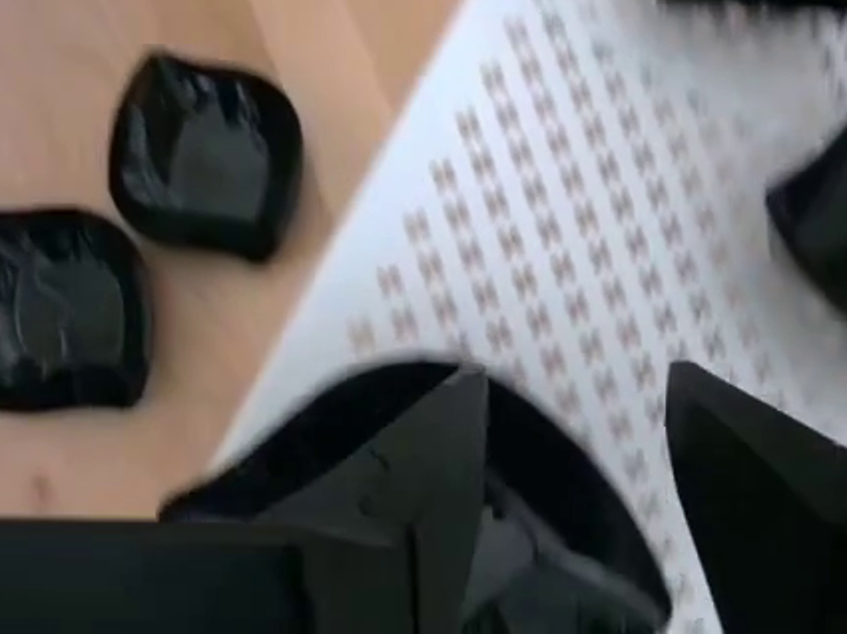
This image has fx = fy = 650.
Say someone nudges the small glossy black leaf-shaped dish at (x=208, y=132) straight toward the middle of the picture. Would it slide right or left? right
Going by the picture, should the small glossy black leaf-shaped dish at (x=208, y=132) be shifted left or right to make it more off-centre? left
